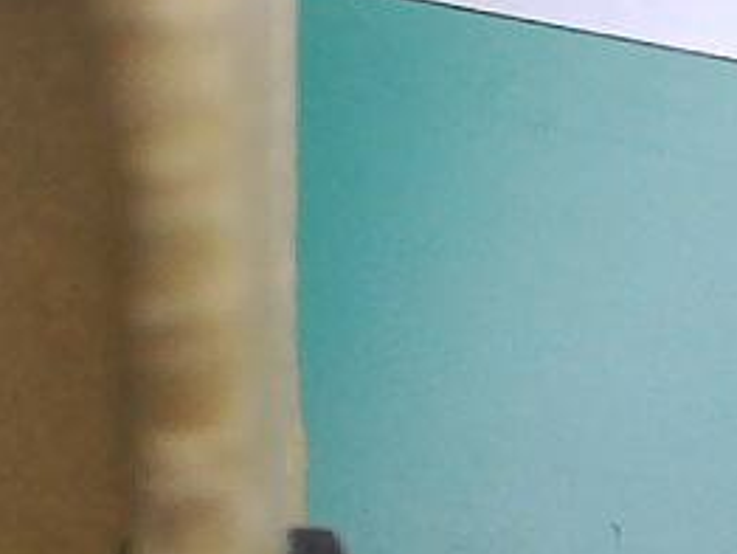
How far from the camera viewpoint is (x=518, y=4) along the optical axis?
2.034 ft

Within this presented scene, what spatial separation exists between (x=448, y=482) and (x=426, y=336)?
61 millimetres

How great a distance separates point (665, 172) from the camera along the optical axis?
22.36 inches

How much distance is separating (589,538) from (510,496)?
0.030 m

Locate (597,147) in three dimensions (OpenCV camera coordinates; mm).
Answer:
(92, -53, 577)

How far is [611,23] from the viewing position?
610 millimetres

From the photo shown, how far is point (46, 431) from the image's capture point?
16.8cm

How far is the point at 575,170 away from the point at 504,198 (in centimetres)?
3.1

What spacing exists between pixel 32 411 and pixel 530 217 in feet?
1.340

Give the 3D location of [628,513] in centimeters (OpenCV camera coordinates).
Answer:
(8.8, 8.1, 48.9)

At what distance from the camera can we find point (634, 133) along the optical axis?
0.580 metres

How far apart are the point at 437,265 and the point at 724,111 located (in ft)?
0.446

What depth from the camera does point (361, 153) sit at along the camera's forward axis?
58.4 centimetres

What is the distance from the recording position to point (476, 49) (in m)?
0.611

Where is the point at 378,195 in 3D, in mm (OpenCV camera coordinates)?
(4, -33, 571)

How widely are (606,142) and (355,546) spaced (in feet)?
0.662

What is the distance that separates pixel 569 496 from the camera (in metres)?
0.494

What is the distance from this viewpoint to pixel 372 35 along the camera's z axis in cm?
62.0
